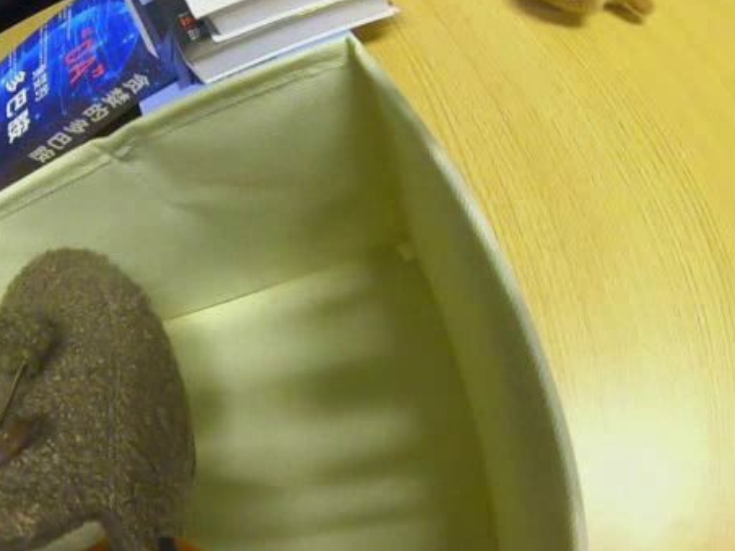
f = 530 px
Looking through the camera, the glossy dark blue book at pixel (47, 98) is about 346 mm away.
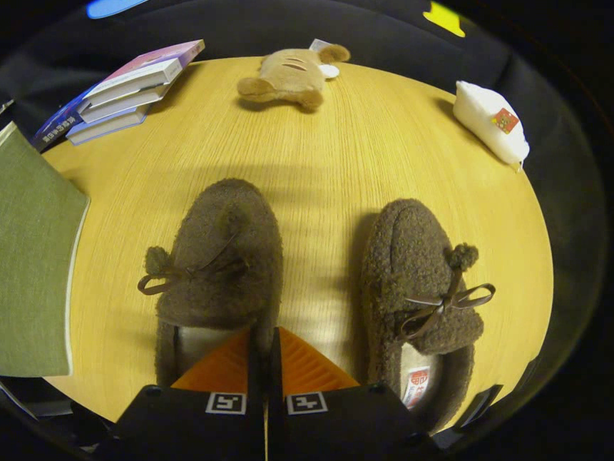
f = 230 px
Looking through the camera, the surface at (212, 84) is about 336 mm away.
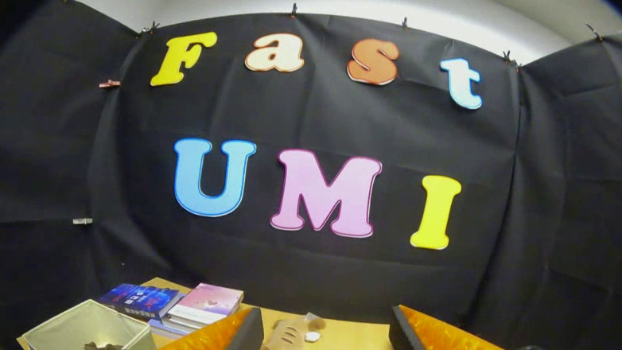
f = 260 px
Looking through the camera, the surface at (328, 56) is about 968 mm away.
